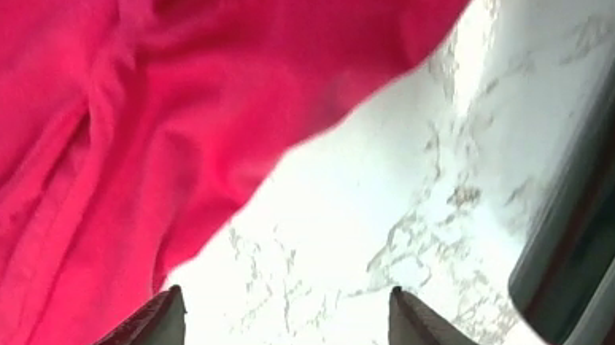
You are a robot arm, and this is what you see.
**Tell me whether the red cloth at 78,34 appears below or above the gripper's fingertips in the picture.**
above

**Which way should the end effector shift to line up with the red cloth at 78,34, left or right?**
left

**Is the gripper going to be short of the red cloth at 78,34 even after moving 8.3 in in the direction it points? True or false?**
false

